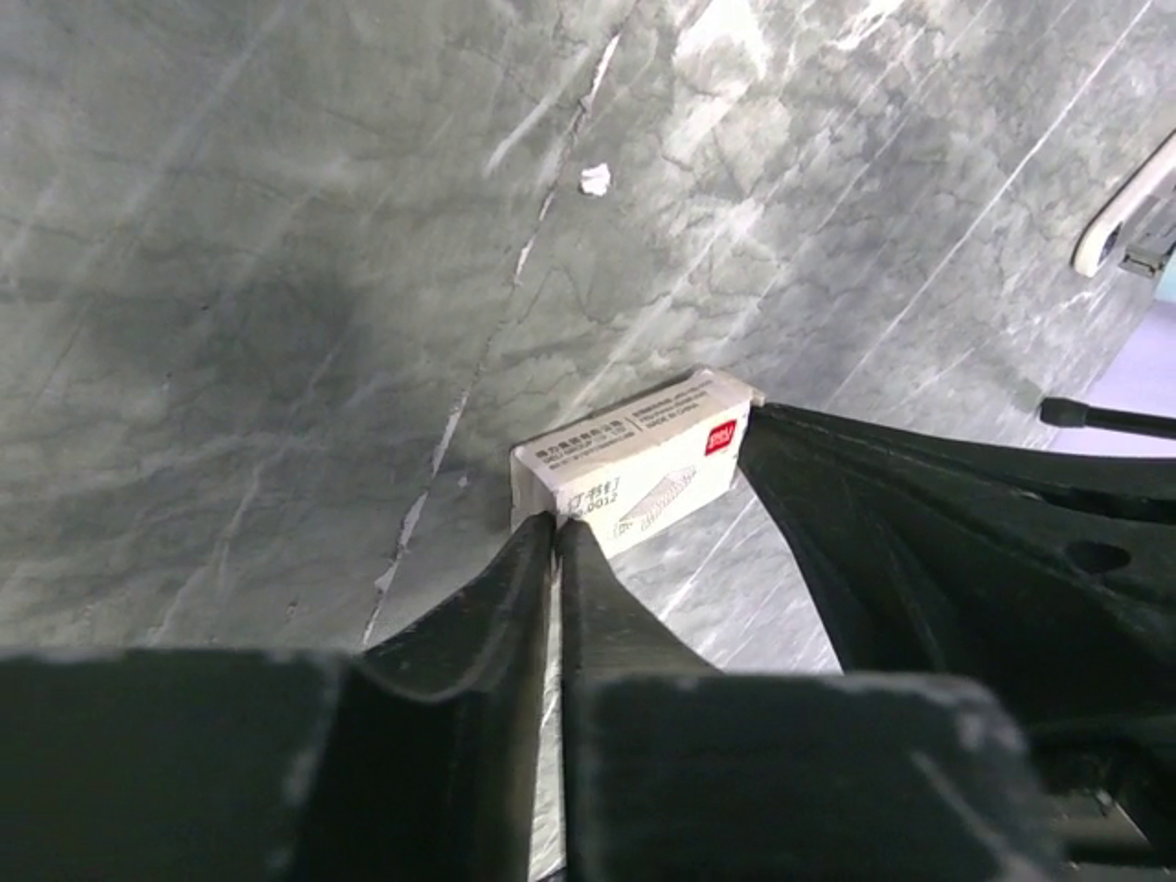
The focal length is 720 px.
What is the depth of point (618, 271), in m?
0.139
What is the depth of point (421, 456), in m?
0.131
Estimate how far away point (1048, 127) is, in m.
0.238
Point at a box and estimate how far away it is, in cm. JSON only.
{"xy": [644, 463], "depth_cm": 14.9}
